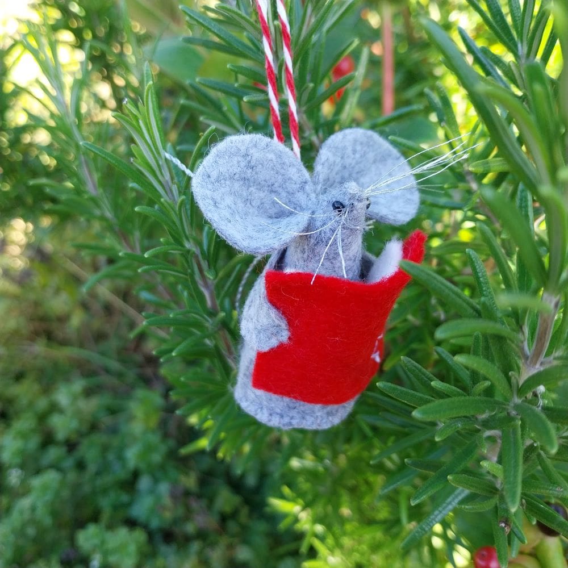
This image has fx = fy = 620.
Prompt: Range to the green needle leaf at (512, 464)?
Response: 6.1 inches.

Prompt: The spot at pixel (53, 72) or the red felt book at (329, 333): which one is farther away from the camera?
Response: The spot at pixel (53, 72).

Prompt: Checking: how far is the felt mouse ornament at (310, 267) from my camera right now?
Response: 7.3 inches.

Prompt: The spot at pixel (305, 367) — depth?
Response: 7.5 inches.

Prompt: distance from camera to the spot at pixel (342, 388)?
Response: 7.8 inches.

